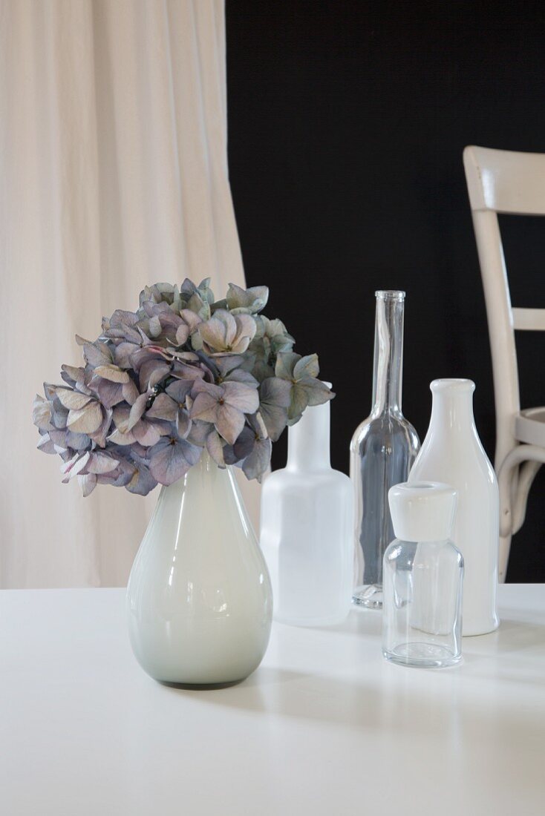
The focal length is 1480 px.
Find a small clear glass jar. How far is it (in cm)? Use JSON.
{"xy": [422, 578], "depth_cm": 96.2}
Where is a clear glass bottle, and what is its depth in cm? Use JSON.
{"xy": [380, 450], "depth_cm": 110.8}
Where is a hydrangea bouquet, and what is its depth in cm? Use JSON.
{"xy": [177, 391], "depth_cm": 89.3}
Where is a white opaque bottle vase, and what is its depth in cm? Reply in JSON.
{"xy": [474, 497], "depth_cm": 102.0}
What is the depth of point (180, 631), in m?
0.909
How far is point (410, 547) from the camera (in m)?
0.960
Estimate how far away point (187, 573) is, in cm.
91.4
